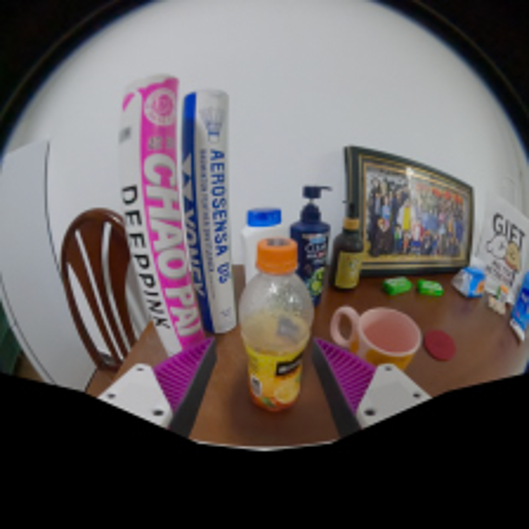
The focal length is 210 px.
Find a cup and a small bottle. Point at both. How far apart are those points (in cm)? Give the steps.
Cup: pixel (381, 334), depth ≈ 26.2 cm
Small bottle: pixel (277, 310), depth ≈ 15.5 cm
Offset in the image plane ≈ 17.9 cm
Depth offset = 26.2 − 15.5 = 10.7 cm
Distance = √(offset in the image plane² + depth offset²) = √(17.9² + 10.7²) = 20.9 cm
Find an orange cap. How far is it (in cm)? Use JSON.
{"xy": [277, 253], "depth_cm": 14.8}
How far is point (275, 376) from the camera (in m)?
0.18
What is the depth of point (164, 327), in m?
0.23
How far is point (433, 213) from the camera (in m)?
0.48
